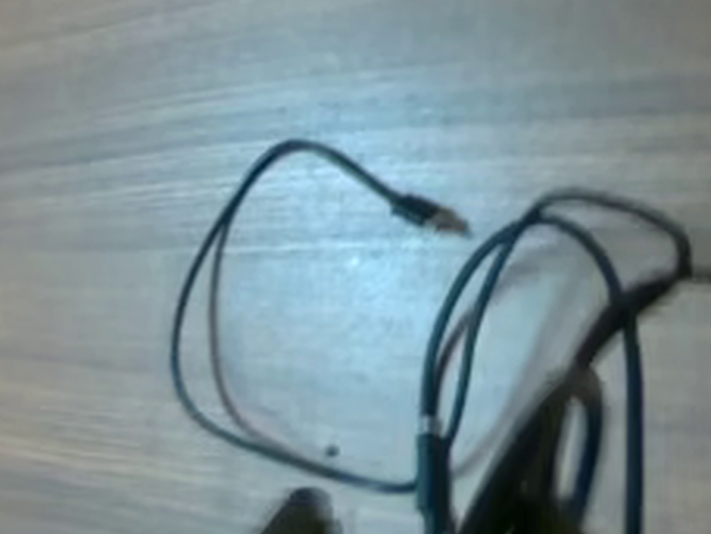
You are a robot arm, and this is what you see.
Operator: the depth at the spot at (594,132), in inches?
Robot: The spot at (594,132) sits about 13.2 in away.
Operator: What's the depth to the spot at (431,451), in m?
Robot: 0.360 m.
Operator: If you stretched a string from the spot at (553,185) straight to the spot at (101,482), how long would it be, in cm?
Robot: About 23.8 cm.
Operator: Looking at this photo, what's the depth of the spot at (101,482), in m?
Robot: Roughly 0.452 m from the viewpoint.
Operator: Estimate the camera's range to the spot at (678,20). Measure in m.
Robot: Maybe 0.323 m.
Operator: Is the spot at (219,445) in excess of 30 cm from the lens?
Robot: yep
